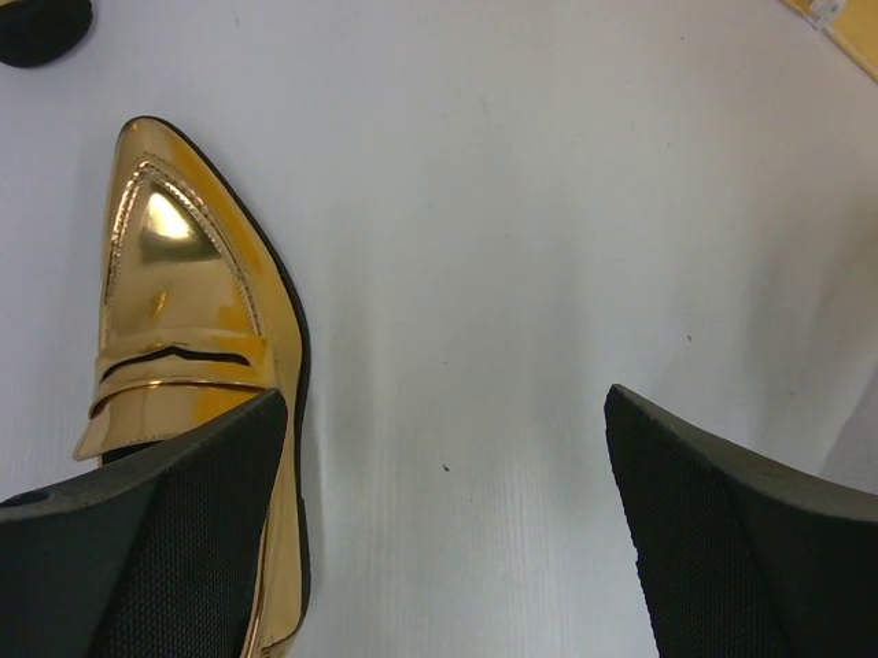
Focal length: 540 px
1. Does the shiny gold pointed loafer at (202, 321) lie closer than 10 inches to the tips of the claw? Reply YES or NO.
YES
